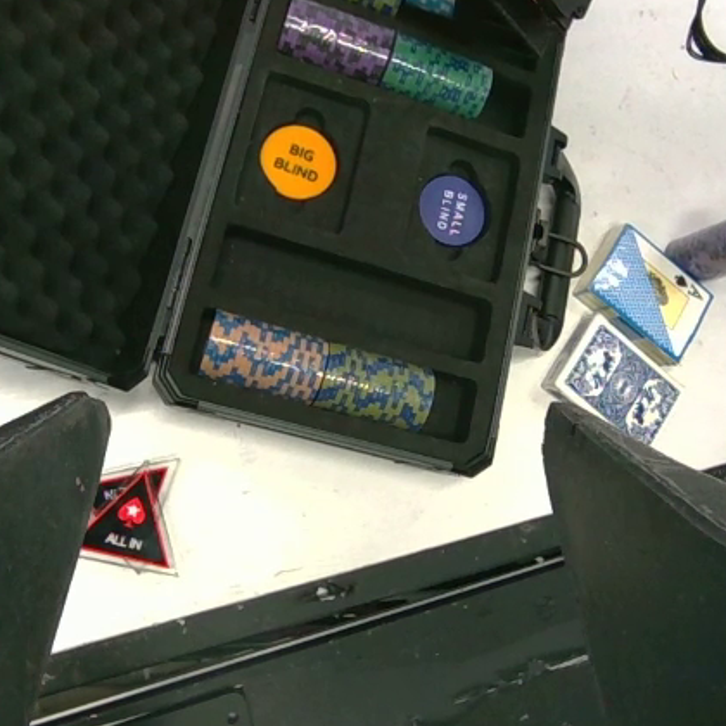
I'd like to know the width of the purple roll at x=337, y=42.

Probably around 3.3 centimeters.

The purple roll at x=337, y=42 — how long is it?

Approximately 6.8 centimeters.

